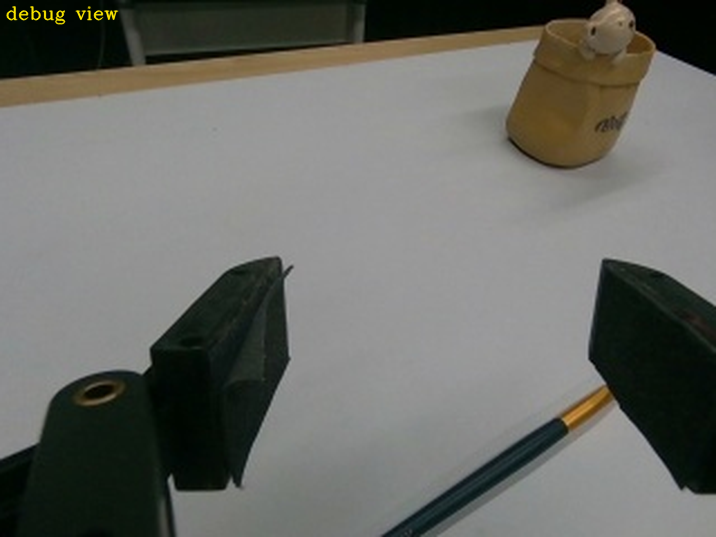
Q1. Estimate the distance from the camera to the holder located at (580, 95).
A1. 29.6 cm from the camera.

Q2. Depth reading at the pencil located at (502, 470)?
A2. Somewhere near 16.5 cm.

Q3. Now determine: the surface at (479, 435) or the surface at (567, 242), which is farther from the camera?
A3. The surface at (567, 242) is further.

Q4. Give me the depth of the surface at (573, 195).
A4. I'd estimate 30.7 cm.

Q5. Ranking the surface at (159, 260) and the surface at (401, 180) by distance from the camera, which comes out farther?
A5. It would be the surface at (401, 180).

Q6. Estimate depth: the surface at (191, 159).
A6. Roughly 30.5 cm.

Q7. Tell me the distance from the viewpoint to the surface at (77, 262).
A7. 23.3 cm, roughly.

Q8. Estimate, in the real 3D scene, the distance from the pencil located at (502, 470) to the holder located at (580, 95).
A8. I'd say 24.1 cm.

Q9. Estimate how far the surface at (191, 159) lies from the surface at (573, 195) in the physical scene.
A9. Somewhere around 24.3 cm.

